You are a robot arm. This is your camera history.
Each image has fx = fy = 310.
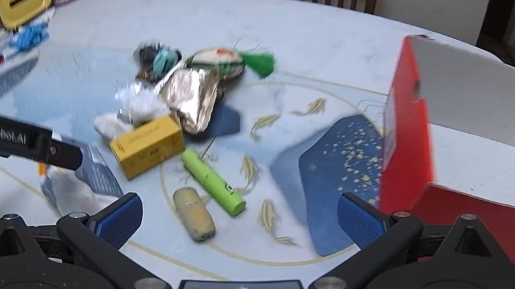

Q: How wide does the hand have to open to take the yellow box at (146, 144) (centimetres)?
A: Somewhere near 4.3 cm.
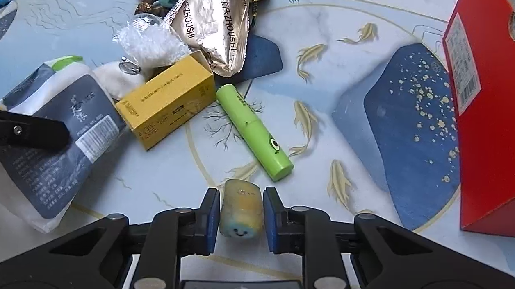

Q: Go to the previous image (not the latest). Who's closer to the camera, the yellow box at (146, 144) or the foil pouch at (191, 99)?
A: The yellow box is nearer.
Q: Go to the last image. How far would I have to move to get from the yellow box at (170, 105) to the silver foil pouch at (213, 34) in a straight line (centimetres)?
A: Approximately 7.7 cm.
